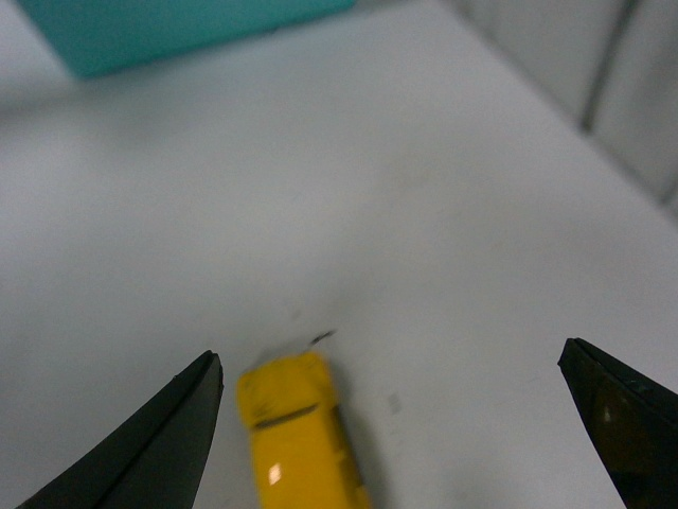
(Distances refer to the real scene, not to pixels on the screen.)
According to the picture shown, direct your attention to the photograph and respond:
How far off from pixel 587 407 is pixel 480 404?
169 mm

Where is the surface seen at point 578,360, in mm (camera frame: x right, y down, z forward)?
(53, 22, 93)

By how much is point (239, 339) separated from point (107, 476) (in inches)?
9.05

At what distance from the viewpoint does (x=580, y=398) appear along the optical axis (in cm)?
9.4

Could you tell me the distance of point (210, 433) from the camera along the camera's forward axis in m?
0.093

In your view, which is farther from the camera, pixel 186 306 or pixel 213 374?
pixel 186 306

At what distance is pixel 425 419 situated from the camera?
9.67 inches

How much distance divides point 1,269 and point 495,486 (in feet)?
1.336

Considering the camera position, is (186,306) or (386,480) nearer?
(386,480)

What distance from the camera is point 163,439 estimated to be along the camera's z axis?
74mm

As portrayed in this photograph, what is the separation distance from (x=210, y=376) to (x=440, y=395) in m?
0.193

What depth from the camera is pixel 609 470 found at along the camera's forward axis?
0.086 m

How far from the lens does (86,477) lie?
2.48 inches

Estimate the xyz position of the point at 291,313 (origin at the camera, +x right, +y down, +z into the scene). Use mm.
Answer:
(-34, 38, 301)

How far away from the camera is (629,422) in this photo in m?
0.079

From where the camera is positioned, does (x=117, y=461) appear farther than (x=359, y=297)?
No

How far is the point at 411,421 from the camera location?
24.5 cm
